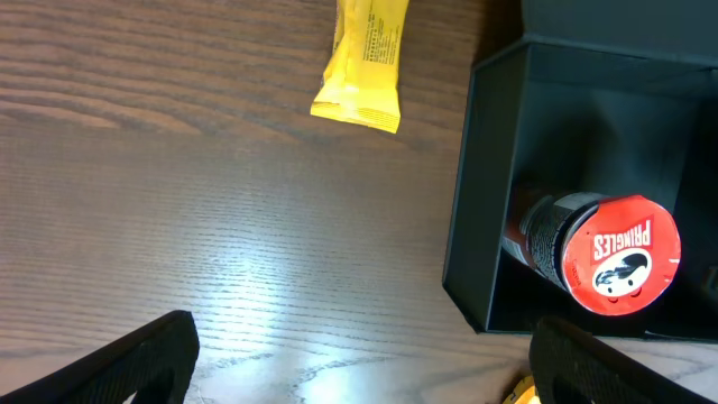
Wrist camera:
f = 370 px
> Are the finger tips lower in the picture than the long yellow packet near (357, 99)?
yes
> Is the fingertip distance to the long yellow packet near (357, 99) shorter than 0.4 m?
yes
